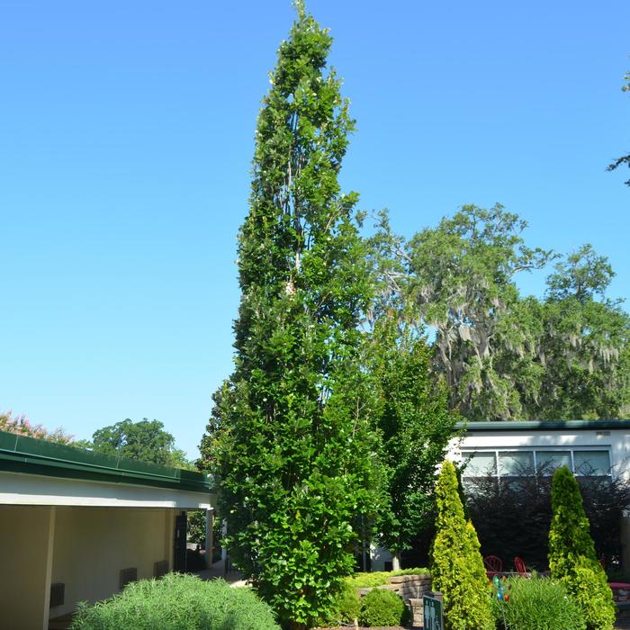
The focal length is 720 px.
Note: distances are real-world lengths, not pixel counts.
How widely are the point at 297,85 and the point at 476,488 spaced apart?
43.2 feet

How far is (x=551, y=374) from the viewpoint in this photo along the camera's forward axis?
1495 inches

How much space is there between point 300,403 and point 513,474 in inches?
519

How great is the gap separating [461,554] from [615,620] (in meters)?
3.34

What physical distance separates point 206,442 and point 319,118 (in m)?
24.2

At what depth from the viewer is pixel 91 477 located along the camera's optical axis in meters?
12.0

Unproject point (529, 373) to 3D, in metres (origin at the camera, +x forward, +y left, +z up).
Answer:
(36.03, -10.70, -2.89)

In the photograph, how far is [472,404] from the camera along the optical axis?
35.7m

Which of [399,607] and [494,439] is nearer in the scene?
[399,607]

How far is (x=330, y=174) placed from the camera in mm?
13297

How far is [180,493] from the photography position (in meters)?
18.1

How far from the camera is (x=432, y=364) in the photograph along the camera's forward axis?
3575cm

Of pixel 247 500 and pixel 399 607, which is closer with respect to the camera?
pixel 247 500

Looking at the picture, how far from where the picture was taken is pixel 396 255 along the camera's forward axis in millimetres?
40281

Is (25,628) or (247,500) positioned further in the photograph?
(25,628)

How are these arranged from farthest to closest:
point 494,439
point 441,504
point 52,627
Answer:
point 494,439, point 52,627, point 441,504

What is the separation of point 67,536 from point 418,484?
908cm

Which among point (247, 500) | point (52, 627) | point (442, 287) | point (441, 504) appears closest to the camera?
point (247, 500)

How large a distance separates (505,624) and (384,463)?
646 centimetres

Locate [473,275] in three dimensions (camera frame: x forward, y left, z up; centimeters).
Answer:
(3612, -794, 196)

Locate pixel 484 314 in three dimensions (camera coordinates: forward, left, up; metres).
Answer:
(36.28, -8.51, 0.02)

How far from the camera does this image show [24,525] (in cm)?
1467

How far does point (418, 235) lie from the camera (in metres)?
39.6
